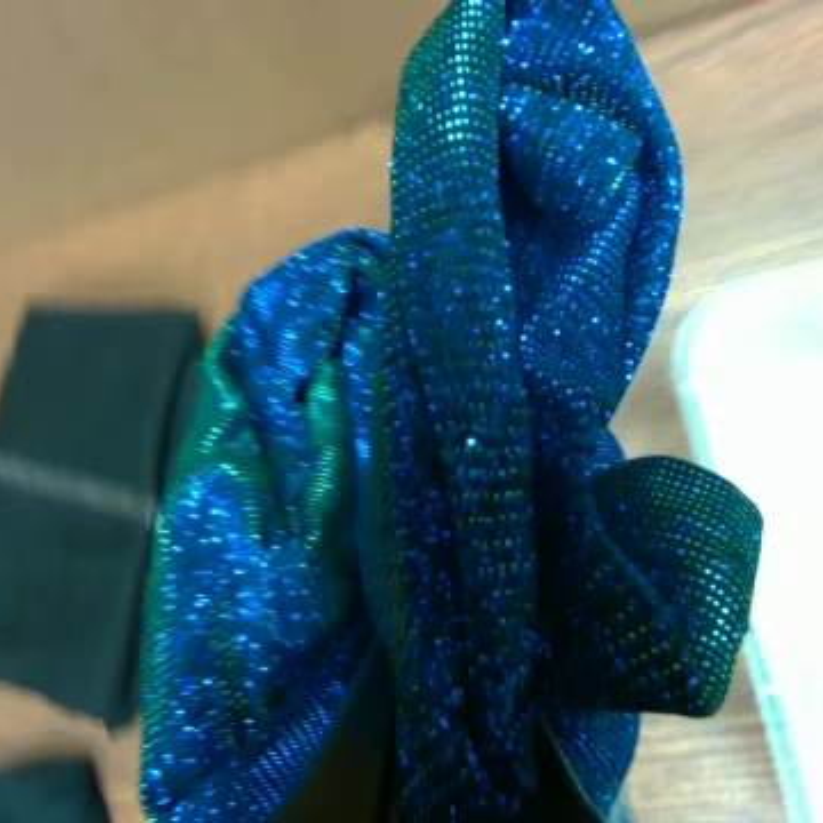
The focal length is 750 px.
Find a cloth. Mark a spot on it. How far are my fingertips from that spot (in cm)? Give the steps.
Where the fingertips would meet: pixel (429, 676), depth ≈ 9.5 cm
Cloth: pixel (37, 632), depth ≈ 42.6 cm
Ahead = object depth − fingertip depth = 42.6 − 9.5 = 33.1 cm
Right of the fingertips ≈ -23.0 cm
Down from the fingertips ≈ 9.3 cm
Distance = √(ahead² + right² + down²) = √(33.1² + (-23.0)² + 9.3²) = 41.4 cm
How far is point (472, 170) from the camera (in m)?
0.09
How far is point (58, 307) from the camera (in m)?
0.46
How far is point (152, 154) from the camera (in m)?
0.46
